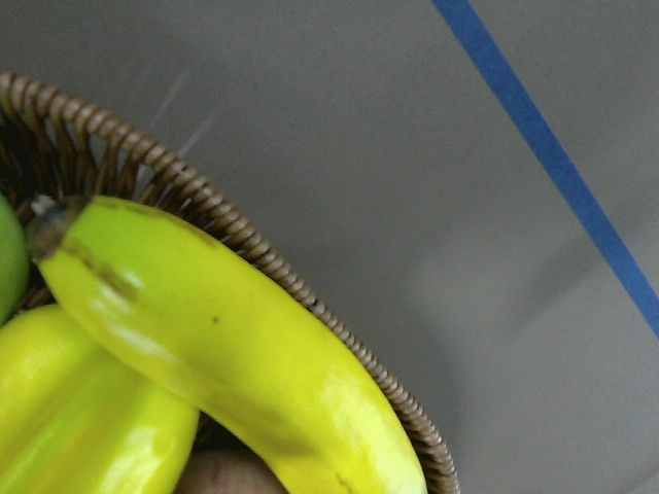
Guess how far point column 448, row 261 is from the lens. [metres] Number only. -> 0.200
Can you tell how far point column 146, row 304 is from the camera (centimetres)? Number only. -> 10.1
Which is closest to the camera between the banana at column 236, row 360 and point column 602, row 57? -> banana at column 236, row 360
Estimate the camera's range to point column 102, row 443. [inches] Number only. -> 4.6
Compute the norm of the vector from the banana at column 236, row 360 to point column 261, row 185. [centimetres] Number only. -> 8.2
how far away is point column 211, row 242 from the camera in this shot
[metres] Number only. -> 0.113
